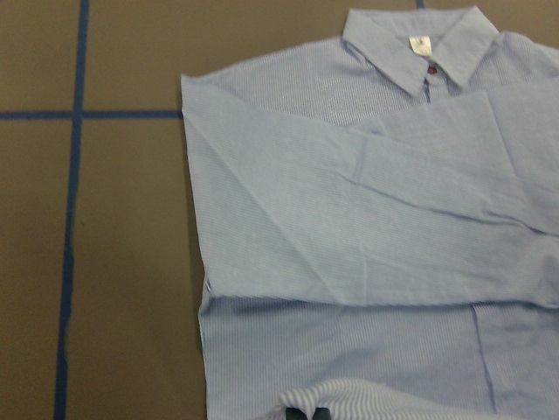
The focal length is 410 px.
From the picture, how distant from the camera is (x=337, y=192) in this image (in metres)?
0.421

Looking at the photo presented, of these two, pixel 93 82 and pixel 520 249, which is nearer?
pixel 520 249

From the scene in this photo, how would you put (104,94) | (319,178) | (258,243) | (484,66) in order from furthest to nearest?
(484,66) → (104,94) → (319,178) → (258,243)

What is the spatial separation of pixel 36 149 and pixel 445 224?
0.436 m

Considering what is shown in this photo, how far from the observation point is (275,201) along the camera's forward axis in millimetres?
408

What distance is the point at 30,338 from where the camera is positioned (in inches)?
14.48

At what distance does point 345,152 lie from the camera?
1.436 feet

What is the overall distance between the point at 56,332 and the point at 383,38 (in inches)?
18.74

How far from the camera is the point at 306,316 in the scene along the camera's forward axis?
0.379m

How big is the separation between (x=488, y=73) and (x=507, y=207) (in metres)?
0.178

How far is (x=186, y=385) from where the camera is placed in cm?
37.0

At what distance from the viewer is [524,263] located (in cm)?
40.8

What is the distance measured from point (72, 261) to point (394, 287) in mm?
310

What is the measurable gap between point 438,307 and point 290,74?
11.78 inches

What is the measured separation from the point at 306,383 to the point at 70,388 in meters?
0.209

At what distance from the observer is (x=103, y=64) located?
46.4 cm

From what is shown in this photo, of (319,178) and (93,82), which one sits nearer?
(319,178)

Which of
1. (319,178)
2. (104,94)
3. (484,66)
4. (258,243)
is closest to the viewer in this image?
(258,243)

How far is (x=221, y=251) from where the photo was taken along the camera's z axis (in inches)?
15.18

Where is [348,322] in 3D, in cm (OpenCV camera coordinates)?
(6.5, 10.3, 38.2)

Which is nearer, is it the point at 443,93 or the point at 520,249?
the point at 520,249

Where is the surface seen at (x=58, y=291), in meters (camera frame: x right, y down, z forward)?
(-0.208, 0.074, 0.381)

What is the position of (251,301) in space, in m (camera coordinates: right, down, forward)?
(-0.027, 0.082, 0.377)
